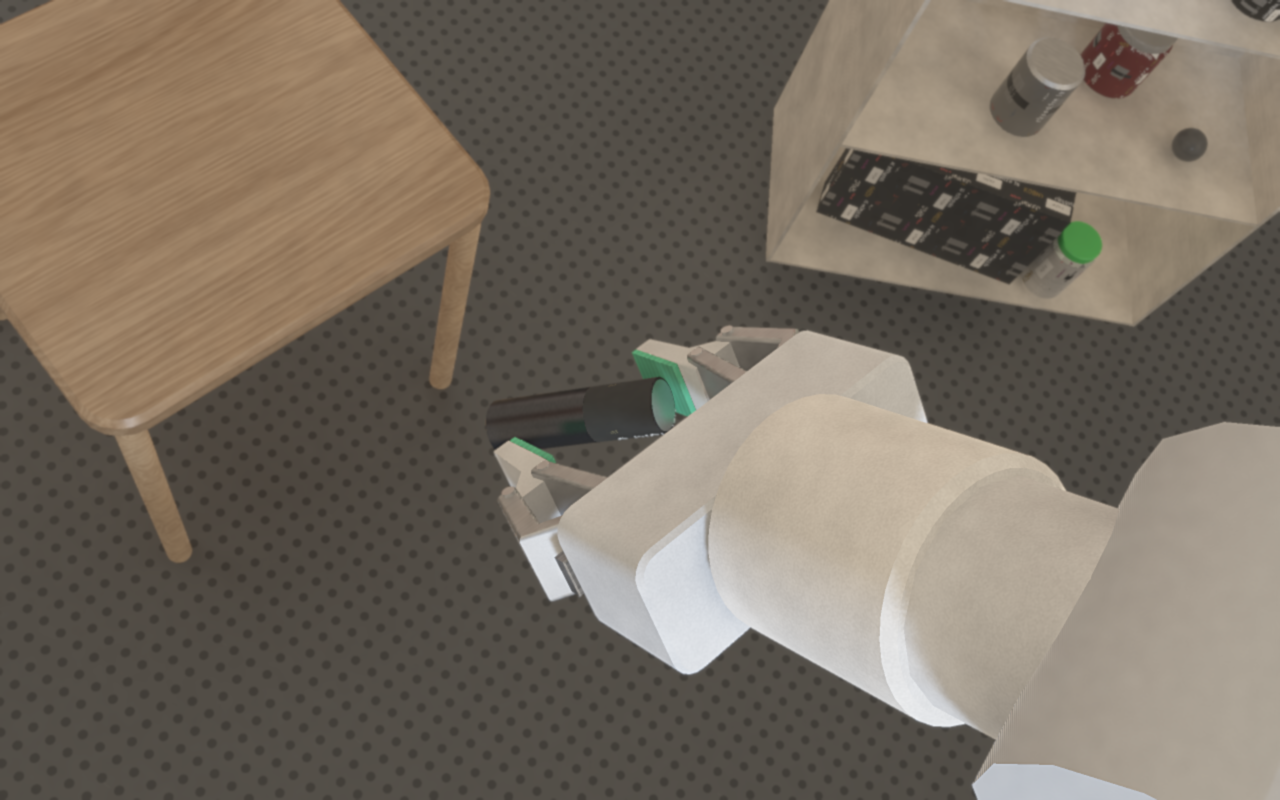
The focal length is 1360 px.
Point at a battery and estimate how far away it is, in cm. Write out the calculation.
Location: (584, 414)
Endpoints: (486, 427), (674, 403)
Size in pixels = sqrt((674 - 486)^2 + (427 - 403)^2) = 190 px
Real size: about 7.3 cm
Distance from the camera = focal length * real size / size in pixels = 1360 * 7.3 / 190 = 52.3 cm
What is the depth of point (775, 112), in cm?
199.1
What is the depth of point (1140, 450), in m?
1.91
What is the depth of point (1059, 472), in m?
1.87
